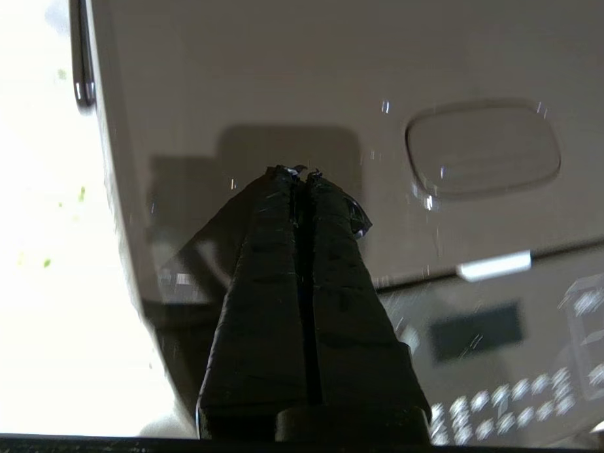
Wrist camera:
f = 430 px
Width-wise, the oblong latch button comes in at 3.7 centimeters.
